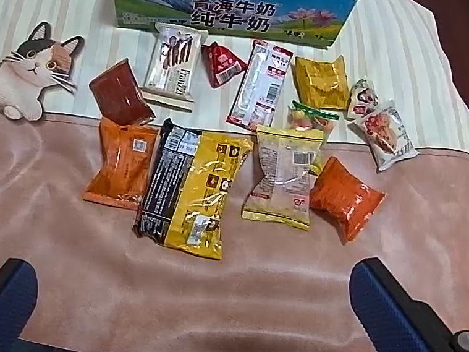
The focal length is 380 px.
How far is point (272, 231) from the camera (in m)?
0.39
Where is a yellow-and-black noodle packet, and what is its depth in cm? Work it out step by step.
Pixel: (194, 171)
Opposite edges: (176, 248), (208, 131)
Apparent size = √((208 − 176)² + (248 − 131)²) = 121 px
True size ≈ 13.3 cm
Distance from the camera = focal length × true size ÷ apparent size = 380 × 13.3 ÷ 121 = 41.8 cm
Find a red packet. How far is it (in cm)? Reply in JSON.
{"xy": [225, 64], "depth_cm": 44.8}
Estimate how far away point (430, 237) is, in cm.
37.6
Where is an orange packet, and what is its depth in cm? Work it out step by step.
Pixel: (119, 185)
Opposite edges: (111, 205), (130, 125)
Apparent size = √((130 − 111)² + (205 − 125)²) = 82 px
True size ≈ 9.1 cm
Distance from the camera = focal length × true size ÷ apparent size = 380 × 9.1 ÷ 82 = 42.2 cm
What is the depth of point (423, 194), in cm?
40.5
